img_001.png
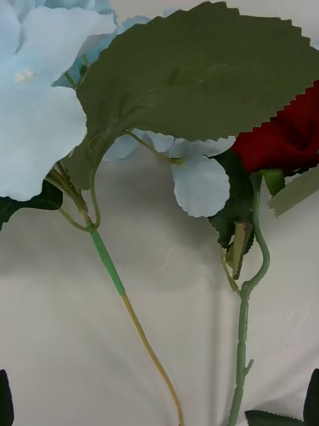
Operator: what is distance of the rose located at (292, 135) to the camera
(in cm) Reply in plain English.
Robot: The depth is 17.3 cm.
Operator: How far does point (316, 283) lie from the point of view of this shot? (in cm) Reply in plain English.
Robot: Point (316, 283) sits about 26.7 cm away.
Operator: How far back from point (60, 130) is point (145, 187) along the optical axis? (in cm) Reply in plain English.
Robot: It's 12.7 cm farther away.
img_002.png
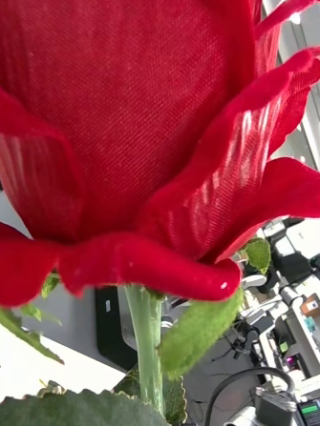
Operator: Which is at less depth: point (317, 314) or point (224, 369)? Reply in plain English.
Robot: Point (224, 369) is in front.
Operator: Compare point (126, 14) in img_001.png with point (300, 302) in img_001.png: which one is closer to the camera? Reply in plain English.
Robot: Point (126, 14) in img_001.png, by the look of it.
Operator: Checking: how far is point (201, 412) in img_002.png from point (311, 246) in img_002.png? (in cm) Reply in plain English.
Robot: That's roughly 183.4 cm.
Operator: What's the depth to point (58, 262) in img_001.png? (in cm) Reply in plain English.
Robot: Depth: 20.6 cm.
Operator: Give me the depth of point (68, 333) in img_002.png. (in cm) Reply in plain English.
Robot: It's about 204.1 cm away.
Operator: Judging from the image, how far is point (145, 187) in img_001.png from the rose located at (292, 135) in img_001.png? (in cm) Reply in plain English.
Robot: About 9.4 cm.
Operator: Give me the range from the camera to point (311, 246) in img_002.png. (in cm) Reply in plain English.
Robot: About 223.9 cm from the camera.
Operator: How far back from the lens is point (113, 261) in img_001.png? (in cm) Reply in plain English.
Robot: Estimated at 21.6 cm.
